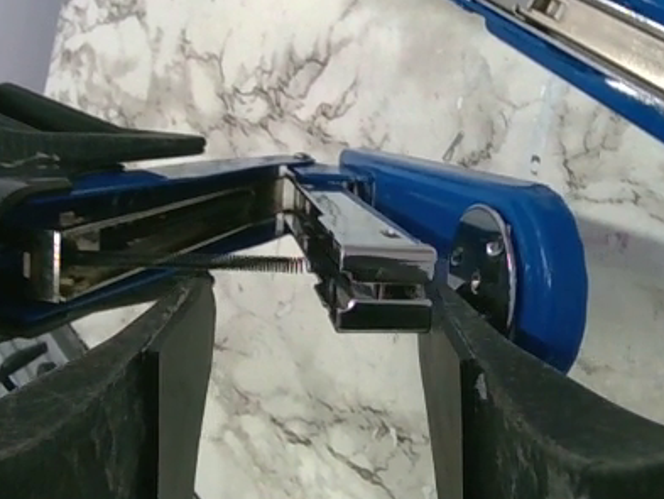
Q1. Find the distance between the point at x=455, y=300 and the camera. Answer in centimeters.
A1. 13.0 cm.

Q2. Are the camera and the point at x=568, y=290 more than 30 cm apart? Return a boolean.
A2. False

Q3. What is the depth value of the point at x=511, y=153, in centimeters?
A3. 23.5 cm.

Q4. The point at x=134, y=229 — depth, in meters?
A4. 0.158 m.

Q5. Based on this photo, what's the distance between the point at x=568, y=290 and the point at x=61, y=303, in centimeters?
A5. 9.8 cm.

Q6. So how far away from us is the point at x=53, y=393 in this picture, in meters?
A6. 0.091 m.

